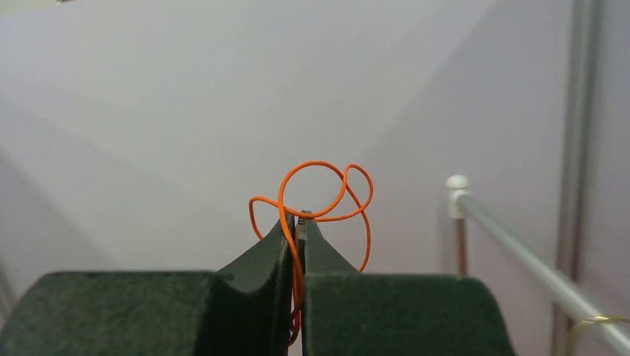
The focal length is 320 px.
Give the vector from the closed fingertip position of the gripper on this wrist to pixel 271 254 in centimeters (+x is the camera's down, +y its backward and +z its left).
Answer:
(0.3, 5.8, 0.6)

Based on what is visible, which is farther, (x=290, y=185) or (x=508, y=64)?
(x=290, y=185)

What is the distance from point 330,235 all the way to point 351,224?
0.155 feet

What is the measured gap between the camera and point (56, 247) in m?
0.717

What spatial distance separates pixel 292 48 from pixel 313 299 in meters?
0.538

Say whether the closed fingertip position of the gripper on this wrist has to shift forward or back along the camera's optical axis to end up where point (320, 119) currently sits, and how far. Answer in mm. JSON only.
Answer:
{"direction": "forward", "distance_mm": 400}

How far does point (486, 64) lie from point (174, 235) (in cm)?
65.2

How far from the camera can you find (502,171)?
52.8 cm

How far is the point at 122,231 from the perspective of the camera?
67.8 cm

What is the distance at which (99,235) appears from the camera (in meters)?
0.690

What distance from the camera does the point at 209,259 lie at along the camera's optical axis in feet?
2.181

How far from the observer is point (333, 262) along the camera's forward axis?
8.6cm

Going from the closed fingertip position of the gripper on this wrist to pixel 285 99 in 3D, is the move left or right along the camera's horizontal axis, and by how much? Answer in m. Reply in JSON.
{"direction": "left", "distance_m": 0.039}

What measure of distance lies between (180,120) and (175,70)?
0.088 meters

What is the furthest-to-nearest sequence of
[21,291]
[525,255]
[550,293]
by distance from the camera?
[21,291]
[525,255]
[550,293]

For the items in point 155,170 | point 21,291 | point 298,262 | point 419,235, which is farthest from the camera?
point 21,291

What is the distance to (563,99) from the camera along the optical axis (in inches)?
18.98

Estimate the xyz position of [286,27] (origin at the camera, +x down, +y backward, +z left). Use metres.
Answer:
(-0.240, -0.513, 0.041)

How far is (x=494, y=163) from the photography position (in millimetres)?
526

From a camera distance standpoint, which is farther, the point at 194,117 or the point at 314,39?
the point at 194,117

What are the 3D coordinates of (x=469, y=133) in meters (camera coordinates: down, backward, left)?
(-0.069, -0.518, -0.257)

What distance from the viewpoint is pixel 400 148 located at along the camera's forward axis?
1.780ft

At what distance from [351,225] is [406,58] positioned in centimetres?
30.1

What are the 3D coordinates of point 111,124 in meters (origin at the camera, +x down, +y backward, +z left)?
(-0.099, -0.611, 0.386)

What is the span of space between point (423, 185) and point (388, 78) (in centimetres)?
19.3

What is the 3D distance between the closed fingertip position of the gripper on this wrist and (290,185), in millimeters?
445

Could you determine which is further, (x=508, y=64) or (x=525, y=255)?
(x=508, y=64)
